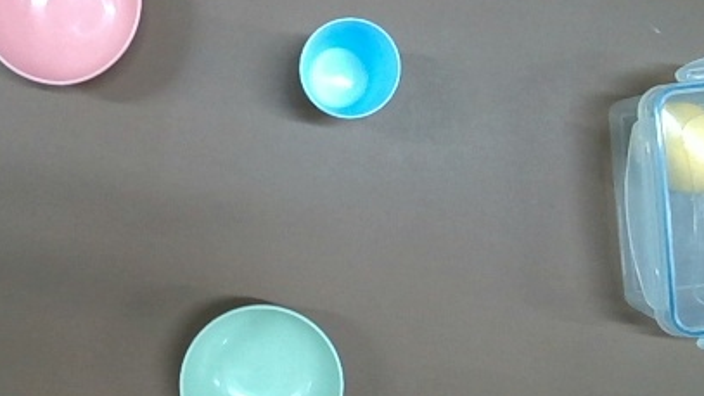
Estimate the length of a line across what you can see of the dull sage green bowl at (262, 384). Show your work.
Physical size ~ 14.1 cm
Edges: (179, 385), (343, 385)
Size in the image = 343 - 179 = 164 px
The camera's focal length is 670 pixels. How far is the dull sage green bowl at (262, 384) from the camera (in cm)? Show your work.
Distance from the camera = focal length * physical size / size in the image = 670 * 14.1 / 164 = 57.6 cm
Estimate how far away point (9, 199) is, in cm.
59.4
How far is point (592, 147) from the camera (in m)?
0.590
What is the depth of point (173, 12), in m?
0.586
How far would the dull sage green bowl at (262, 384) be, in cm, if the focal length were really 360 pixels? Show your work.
Distance from the camera = focal length * physical size / size in the image = 360 * 14.1 / 164 = 31.0 cm
